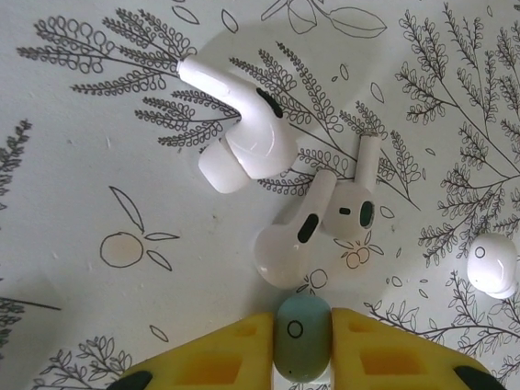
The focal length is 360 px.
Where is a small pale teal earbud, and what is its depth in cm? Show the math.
Pixel: (302, 342)
Edges: (303, 293), (303, 383)
Size in pixels = 383 − 293 = 90 px
Real size ≈ 2.2 cm
Depth = focal length × real size ÷ size in pixels = 360 × 2.2 ÷ 90 = 8.8 cm
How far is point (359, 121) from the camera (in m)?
0.106
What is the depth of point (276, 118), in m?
0.076
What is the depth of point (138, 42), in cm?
7.6
